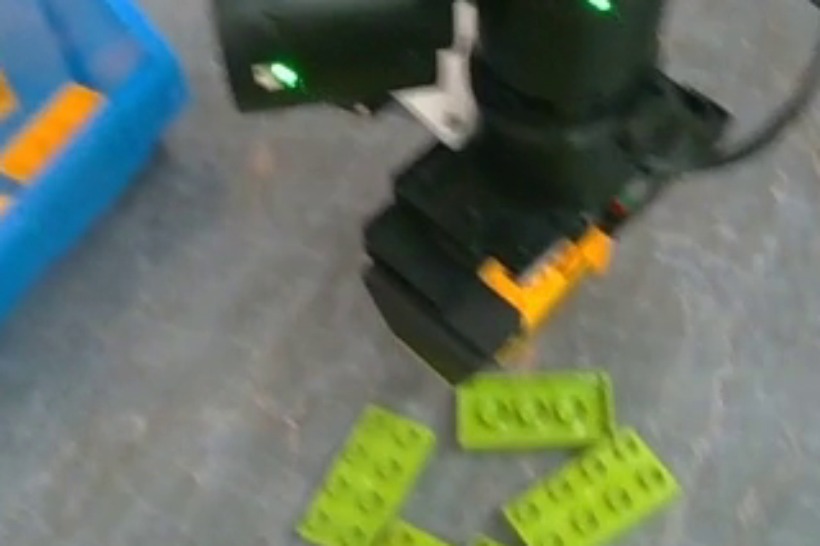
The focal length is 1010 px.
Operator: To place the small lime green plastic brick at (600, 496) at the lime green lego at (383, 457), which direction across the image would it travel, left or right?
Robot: left
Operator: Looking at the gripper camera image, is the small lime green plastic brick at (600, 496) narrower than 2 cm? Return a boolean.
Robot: false
